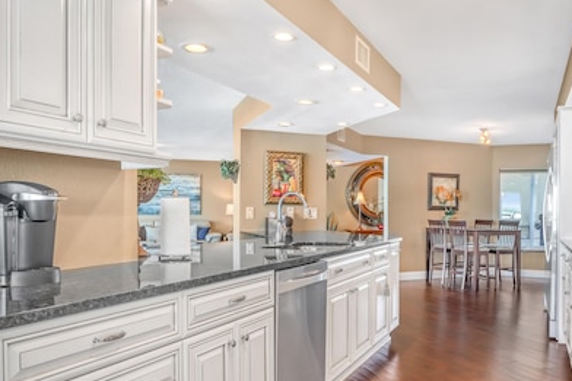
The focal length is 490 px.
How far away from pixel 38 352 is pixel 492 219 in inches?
326

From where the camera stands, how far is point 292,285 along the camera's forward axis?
2.51m

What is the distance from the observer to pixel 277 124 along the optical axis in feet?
17.5

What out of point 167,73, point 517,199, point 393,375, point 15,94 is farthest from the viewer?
point 517,199

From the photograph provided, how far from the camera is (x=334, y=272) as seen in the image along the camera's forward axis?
9.79 feet

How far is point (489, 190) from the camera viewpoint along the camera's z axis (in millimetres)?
8484

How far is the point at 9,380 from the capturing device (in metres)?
1.26

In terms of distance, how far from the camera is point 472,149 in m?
8.49

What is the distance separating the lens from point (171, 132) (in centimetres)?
833

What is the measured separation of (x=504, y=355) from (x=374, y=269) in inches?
48.7

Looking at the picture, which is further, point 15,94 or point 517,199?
point 517,199

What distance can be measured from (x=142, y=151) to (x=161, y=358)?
0.86m

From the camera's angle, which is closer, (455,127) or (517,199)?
(455,127)

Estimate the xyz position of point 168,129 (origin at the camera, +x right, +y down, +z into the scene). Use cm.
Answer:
(-183, -97, 805)

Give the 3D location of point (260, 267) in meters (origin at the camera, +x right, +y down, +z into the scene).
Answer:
(-0.11, 0.35, 2.26)

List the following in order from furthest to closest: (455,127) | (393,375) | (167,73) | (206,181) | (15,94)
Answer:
(206,181), (455,127), (167,73), (393,375), (15,94)

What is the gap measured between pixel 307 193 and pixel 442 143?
372 cm

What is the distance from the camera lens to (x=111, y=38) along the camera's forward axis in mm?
1983

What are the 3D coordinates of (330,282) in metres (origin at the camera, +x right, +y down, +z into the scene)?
(0.27, 0.55, 2.94)

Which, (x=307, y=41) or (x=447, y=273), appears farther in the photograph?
(x=447, y=273)

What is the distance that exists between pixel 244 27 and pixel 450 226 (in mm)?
5562

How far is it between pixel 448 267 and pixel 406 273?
759mm

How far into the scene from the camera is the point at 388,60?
161 inches
